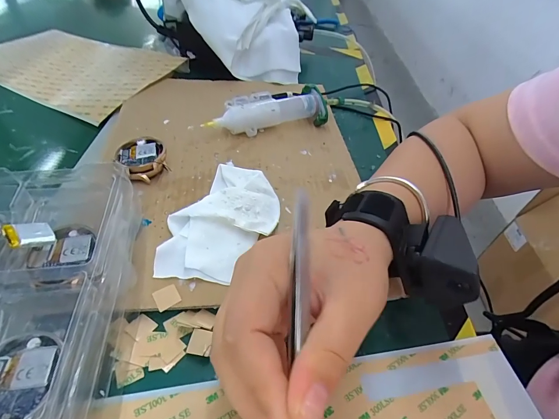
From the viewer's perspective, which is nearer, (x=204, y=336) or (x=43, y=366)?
(x=43, y=366)

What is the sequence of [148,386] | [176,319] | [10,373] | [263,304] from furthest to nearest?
1. [176,319]
2. [148,386]
3. [10,373]
4. [263,304]

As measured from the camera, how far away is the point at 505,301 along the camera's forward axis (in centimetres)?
93.0

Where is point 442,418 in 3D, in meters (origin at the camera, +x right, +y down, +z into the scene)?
(0.097, 0.125, 0.193)

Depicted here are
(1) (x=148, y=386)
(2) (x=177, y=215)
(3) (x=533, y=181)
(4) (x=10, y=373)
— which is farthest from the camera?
(3) (x=533, y=181)

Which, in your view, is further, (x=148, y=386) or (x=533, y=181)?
(x=533, y=181)

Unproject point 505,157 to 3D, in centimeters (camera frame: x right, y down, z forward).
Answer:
(19.9, -4.6, 28.6)

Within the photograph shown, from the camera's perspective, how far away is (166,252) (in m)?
0.237

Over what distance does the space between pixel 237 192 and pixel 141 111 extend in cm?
18.5

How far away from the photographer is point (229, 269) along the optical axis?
0.233m

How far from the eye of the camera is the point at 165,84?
420 millimetres

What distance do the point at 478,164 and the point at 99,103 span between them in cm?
41.5

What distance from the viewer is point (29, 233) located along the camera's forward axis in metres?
0.193

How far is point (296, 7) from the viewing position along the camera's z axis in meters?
0.507

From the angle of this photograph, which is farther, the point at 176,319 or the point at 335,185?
the point at 335,185

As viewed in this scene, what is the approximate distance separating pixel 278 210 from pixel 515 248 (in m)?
1.017

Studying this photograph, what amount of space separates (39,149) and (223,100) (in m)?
0.211

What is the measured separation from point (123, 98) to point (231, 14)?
175mm

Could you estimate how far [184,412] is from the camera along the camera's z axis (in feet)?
0.597

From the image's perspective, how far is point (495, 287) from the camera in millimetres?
984

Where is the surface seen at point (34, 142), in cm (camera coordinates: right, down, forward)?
(-26.2, -7.1, 34.7)

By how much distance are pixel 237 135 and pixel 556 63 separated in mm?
2553

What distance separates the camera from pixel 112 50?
0.505 metres
